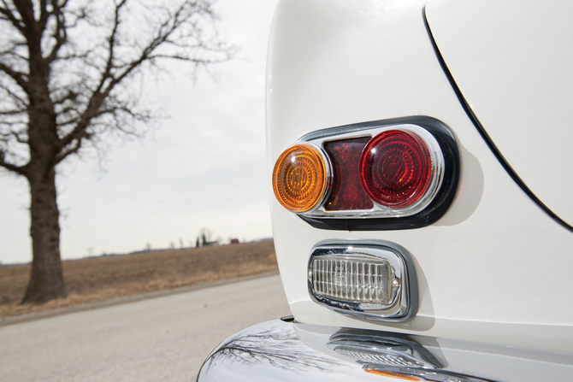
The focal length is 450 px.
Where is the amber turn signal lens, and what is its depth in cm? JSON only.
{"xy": [299, 178], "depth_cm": 48.7}
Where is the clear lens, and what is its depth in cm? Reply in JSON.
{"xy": [353, 279], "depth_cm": 45.3}
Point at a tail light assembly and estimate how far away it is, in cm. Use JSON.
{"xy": [369, 174], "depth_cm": 44.4}
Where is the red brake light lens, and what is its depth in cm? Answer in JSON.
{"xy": [395, 168], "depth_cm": 43.1}
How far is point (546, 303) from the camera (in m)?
0.377
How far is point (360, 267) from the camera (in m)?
0.450
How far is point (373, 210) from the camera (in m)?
0.447
